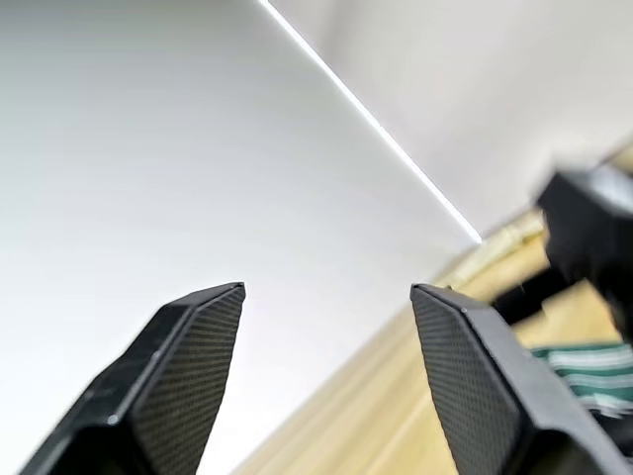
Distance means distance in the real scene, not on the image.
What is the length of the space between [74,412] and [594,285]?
0.220 metres

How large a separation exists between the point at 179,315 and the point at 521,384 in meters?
0.070

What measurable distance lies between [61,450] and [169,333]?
2.4 cm

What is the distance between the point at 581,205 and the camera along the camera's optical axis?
0.153 meters

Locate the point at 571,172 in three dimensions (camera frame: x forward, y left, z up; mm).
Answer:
(160, -134, 44)

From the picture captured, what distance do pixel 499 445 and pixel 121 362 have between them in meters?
0.073

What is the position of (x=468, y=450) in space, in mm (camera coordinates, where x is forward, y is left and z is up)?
(65, -32, -43)

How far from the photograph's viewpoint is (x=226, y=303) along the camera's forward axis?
8.7 cm

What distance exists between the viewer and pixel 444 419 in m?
0.078

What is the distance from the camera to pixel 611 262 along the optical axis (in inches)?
5.79

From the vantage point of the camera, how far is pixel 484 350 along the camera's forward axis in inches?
2.38

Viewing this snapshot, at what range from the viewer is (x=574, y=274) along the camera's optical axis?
6.76 inches

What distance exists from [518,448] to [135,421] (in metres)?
0.064

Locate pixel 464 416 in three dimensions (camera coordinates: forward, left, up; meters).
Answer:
(0.067, -0.032, -0.036)

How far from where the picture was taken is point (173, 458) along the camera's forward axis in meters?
0.061

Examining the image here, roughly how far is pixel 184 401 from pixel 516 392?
0.211 ft

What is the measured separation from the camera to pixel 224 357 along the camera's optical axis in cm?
8.5

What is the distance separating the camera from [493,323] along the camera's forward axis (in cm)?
6.7
